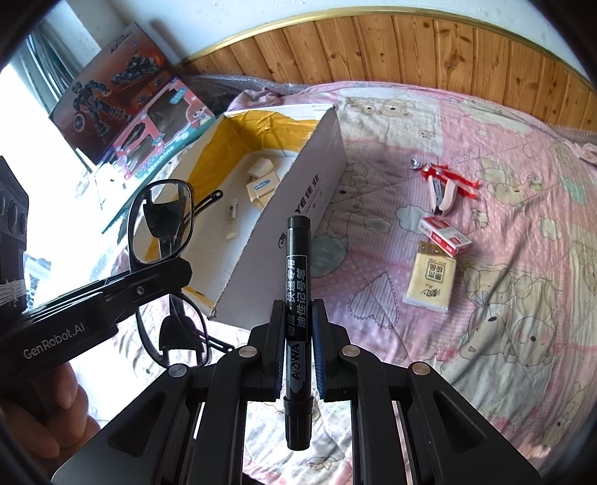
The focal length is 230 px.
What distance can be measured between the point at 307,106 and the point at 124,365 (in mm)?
609

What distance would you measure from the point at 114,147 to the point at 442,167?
952mm

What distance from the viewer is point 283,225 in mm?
252

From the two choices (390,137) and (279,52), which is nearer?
(390,137)

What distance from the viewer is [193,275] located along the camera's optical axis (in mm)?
372

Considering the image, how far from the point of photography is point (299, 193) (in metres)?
0.264

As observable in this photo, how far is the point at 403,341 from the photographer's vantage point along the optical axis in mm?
234

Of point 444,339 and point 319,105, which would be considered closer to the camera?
point 444,339

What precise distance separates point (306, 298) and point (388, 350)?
0.192m

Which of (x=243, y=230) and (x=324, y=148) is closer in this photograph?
(x=324, y=148)

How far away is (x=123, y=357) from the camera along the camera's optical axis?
13.89 inches

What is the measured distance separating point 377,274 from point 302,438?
23.3 cm

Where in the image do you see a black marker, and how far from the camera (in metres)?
(297, 299), 0.104 metres

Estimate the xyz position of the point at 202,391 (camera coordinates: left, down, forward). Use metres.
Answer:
(0.031, 0.048, 0.061)

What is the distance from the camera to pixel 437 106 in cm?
38.6

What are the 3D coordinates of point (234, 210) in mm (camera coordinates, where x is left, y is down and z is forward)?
(112, -66, 404)

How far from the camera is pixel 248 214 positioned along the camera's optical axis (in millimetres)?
395

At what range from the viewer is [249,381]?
0.066 m
